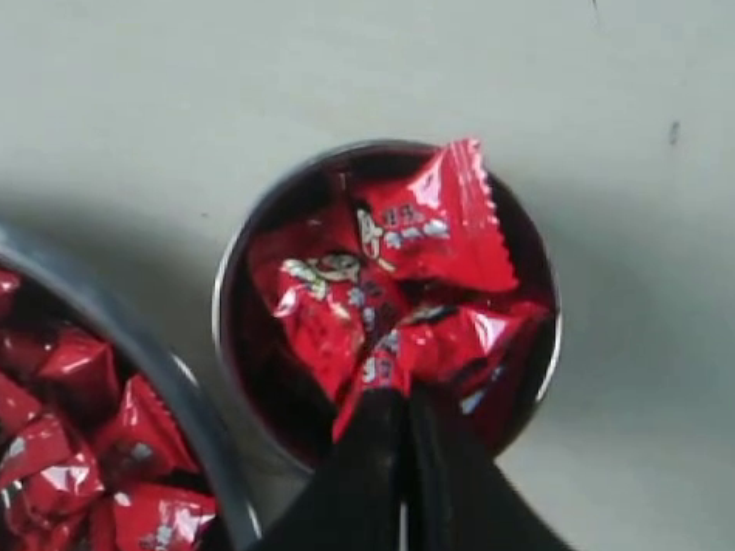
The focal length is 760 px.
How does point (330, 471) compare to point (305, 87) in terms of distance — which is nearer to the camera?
point (330, 471)

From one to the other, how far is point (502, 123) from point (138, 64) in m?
0.104

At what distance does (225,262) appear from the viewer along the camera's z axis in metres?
0.142

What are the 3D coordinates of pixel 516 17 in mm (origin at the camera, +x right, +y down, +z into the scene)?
(44, -76, 220)

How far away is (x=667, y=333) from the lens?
0.227 m

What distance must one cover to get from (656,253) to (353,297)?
120mm

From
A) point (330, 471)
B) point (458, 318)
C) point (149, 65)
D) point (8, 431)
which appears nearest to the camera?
point (330, 471)

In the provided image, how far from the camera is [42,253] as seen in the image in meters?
0.180

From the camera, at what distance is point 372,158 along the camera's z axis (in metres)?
0.145

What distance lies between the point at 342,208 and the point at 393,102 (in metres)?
0.074

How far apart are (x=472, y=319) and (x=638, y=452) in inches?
4.90

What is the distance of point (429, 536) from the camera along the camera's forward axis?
0.079 m

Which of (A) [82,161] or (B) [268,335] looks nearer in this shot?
(B) [268,335]

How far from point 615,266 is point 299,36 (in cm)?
11.5

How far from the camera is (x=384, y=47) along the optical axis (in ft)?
0.716

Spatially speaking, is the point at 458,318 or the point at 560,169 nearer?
the point at 458,318

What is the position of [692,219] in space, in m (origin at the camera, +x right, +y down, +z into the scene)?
(0.098, -0.017, 0.225)

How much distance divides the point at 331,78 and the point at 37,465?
0.126 meters

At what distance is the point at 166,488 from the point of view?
0.200m

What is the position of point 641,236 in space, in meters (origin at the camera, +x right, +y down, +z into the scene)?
(0.082, -0.012, 0.225)

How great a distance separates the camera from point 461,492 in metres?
0.085

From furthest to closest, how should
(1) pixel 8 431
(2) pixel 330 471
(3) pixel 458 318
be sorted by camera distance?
(1) pixel 8 431 > (3) pixel 458 318 > (2) pixel 330 471

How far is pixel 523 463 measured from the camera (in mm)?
226
